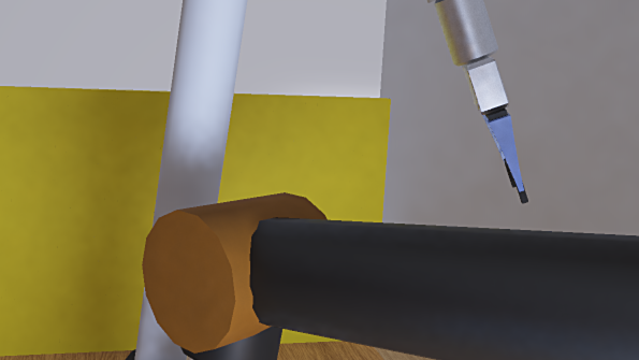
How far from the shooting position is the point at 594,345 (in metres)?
0.35

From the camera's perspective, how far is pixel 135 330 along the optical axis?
124.1cm

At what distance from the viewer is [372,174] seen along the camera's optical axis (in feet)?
4.26

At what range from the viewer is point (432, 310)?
414 millimetres

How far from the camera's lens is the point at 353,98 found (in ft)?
4.15

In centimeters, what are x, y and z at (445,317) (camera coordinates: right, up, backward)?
(6.9, -7.6, -40.9)

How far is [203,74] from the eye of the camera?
673 mm

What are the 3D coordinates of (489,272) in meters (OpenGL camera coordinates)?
(0.091, -0.049, -0.397)

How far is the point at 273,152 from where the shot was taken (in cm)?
124.6

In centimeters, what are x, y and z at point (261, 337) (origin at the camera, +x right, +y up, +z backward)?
(-4.5, -12.1, -56.2)

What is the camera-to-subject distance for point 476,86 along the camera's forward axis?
0.78 metres

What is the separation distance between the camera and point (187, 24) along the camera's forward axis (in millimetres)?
674
